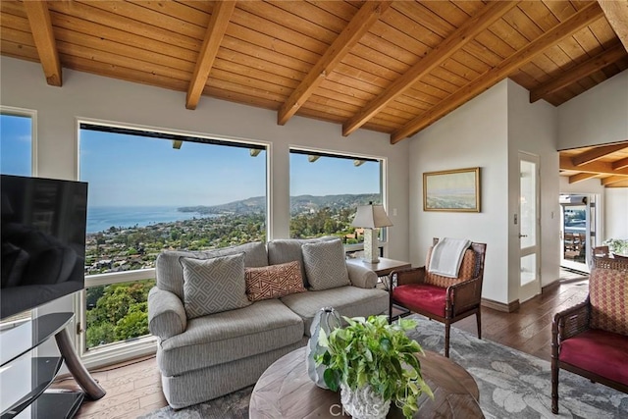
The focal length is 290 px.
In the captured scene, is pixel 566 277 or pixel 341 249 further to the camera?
pixel 566 277

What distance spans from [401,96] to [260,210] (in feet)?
7.60

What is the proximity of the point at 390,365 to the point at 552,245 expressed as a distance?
500 cm

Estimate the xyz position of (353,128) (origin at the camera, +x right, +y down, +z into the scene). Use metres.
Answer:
(0.53, -1.09, 3.82)

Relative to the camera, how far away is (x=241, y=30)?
2324mm

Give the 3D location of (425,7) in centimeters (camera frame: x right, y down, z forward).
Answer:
(95, -173, 246)

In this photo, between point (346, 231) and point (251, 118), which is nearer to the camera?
point (251, 118)

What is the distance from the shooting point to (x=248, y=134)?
10.6 ft

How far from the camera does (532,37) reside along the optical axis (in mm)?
3014

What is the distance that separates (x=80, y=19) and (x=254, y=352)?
2.65 m

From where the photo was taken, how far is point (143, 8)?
6.57 ft

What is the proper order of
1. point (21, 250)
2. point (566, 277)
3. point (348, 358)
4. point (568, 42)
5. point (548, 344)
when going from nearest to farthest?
point (348, 358) → point (21, 250) → point (548, 344) → point (568, 42) → point (566, 277)

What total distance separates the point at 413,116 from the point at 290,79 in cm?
207

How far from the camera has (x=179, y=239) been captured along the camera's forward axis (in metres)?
2.94

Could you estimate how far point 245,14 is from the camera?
2191 mm

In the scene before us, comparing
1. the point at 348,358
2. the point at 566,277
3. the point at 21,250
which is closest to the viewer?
the point at 348,358

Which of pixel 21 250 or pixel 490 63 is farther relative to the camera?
pixel 490 63

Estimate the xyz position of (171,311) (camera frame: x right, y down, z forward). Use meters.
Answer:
(-0.97, 0.69, 1.94)

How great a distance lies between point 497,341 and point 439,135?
9.34ft

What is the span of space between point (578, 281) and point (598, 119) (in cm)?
268

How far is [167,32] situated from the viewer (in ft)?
7.25

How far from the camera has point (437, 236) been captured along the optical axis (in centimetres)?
435

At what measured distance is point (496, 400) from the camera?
1.95 m
